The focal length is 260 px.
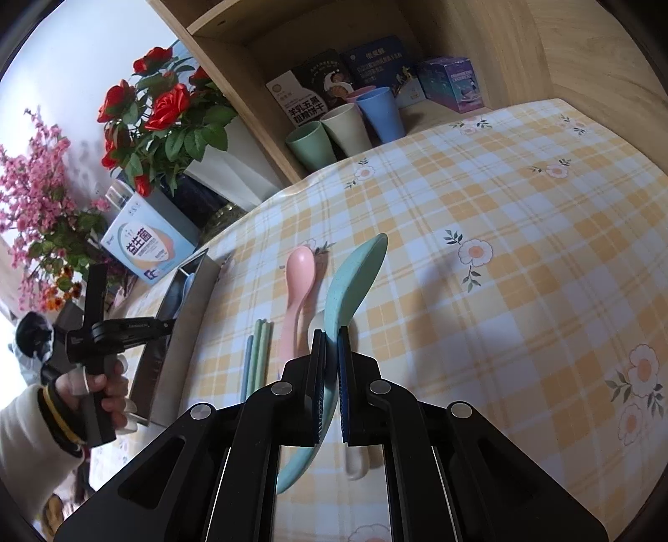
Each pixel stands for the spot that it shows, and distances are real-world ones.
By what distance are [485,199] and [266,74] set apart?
0.62 m

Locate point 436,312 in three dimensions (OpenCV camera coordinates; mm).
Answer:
(79, 26, 179)

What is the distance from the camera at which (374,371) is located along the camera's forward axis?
9.1 cm

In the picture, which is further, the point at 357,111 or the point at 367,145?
the point at 367,145

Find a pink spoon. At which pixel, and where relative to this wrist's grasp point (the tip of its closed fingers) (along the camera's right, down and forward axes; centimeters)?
(299, 275), offset (-3.3, -3.8, 13.6)

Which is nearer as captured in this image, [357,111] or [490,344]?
[490,344]

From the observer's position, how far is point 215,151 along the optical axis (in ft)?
1.16

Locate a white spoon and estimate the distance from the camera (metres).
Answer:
(355,463), 0.135 metres

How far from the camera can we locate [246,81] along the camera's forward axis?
0.34 meters

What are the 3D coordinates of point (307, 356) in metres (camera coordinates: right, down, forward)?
(-0.009, 0.031, 0.097)

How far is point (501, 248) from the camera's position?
0.18m

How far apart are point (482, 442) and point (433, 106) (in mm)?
654

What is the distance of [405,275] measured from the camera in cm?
21.5

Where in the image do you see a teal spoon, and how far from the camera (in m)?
(355, 275), 0.133 m

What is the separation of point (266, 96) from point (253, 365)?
49.7 centimetres

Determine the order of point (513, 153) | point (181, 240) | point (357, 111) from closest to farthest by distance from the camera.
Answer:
1. point (513, 153)
2. point (357, 111)
3. point (181, 240)

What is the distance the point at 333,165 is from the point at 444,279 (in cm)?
29.7

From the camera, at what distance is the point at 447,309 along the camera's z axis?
6.91 inches

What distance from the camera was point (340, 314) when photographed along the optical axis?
0.12m

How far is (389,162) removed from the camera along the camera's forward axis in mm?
348

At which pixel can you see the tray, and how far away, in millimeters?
[201,292], 352 millimeters

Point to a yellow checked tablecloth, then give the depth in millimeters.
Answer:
(501, 250), 177 millimeters
